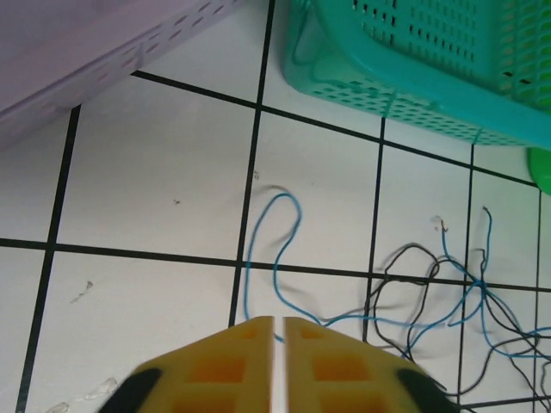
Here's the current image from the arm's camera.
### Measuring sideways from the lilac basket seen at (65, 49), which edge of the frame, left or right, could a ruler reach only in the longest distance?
right

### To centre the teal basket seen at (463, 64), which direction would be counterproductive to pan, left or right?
left

